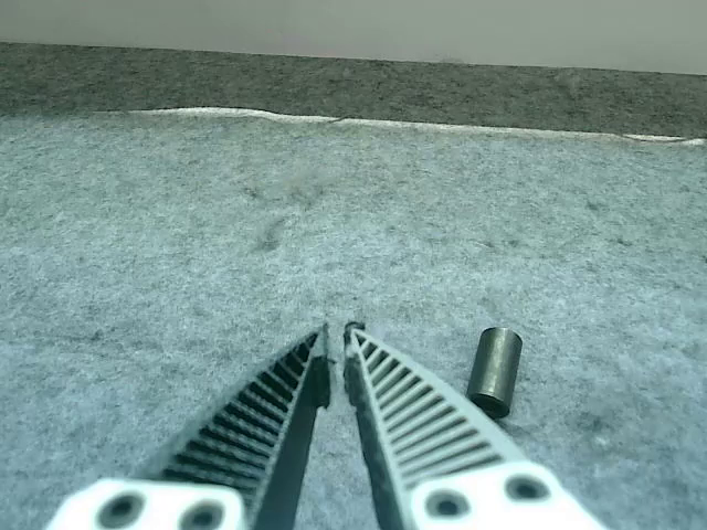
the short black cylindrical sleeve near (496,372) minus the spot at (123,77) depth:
-7.7 inches
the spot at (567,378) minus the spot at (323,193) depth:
-3.3 inches
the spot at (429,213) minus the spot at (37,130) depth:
-2.3 inches
